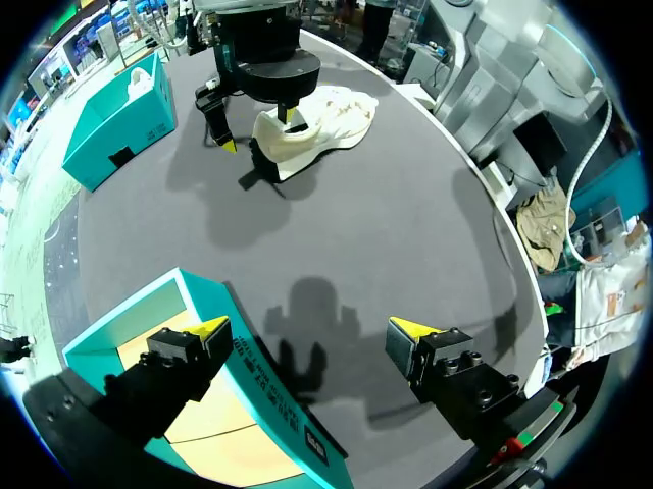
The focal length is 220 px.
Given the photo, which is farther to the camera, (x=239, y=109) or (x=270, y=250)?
(x=239, y=109)

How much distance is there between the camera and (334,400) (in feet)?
0.88

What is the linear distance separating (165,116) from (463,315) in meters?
0.75

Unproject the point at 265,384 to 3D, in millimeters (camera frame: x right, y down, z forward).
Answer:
(-62, 162, 206)

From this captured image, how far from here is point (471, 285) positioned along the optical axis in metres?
0.34

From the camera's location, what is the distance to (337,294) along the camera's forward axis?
315 millimetres

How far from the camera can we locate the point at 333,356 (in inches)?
11.36

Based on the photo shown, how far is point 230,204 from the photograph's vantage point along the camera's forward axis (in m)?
0.34

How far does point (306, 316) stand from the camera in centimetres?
30.2

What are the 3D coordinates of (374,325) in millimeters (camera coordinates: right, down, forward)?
(85, 125, 307)

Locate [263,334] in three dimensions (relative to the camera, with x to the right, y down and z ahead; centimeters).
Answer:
(-8.1, 13.2, 28.7)

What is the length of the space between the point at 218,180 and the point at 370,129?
33.5 centimetres

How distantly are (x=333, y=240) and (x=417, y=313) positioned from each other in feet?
0.61

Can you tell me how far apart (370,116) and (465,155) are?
30.6 cm

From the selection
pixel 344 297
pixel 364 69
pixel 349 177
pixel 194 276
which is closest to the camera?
pixel 194 276

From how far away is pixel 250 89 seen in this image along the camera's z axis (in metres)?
0.14

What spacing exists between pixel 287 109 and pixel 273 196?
0.15m

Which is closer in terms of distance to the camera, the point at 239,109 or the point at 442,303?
the point at 442,303

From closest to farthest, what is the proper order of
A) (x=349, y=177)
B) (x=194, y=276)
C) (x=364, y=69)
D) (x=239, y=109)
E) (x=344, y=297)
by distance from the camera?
(x=194, y=276)
(x=344, y=297)
(x=349, y=177)
(x=239, y=109)
(x=364, y=69)

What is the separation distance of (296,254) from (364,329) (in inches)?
6.13

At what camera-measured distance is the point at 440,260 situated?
350mm

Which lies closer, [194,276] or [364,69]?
[194,276]

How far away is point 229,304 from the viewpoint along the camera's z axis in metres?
0.27
